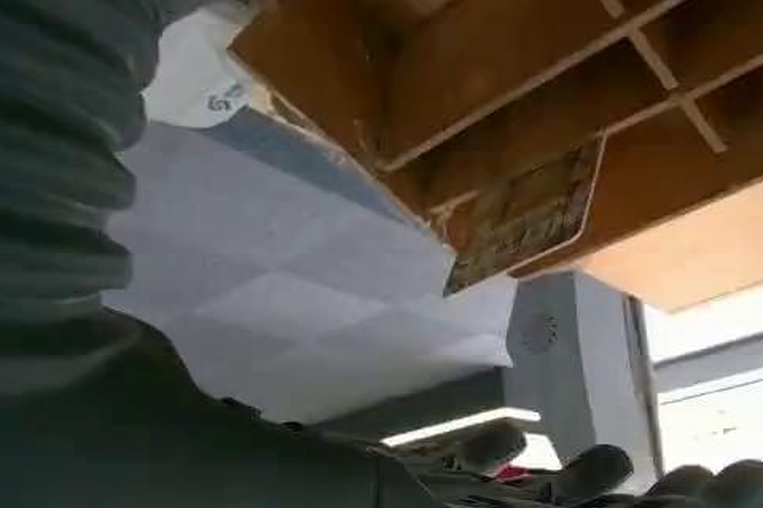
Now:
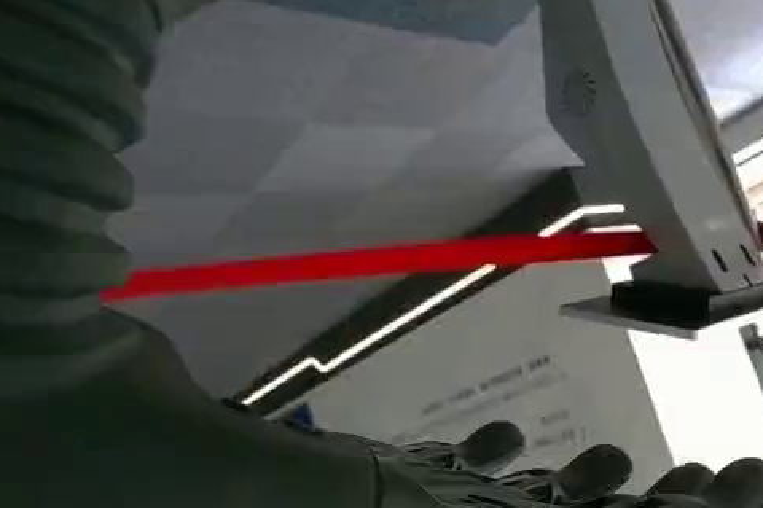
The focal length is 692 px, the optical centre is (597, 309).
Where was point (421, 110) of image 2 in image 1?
[384, 286]
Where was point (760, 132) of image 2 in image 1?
[687, 381]
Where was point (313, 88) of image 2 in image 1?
[291, 243]
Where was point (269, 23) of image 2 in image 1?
[276, 183]
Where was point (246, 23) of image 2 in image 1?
[255, 177]
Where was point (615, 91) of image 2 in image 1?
[573, 340]
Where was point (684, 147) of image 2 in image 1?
[621, 403]
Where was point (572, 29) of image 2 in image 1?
[549, 275]
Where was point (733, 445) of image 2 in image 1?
out of view
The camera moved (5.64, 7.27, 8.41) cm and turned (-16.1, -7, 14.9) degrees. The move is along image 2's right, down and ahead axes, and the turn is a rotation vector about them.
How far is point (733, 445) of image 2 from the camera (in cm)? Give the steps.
In image 1: out of view, so can't triangulate
Depth by eye ≈ 367.1 cm
